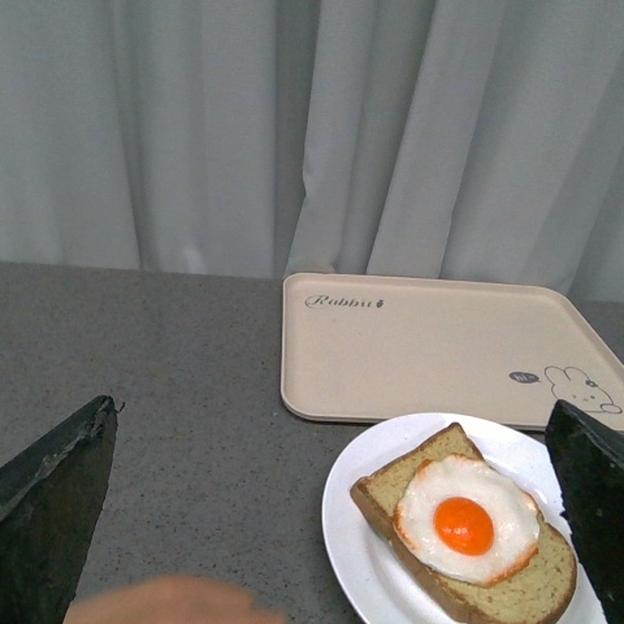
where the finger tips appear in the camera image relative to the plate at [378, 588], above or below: Above.
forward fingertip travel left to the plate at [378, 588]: 12.4 centimetres.
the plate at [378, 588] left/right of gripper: Right.
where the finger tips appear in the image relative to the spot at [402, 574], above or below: Above.
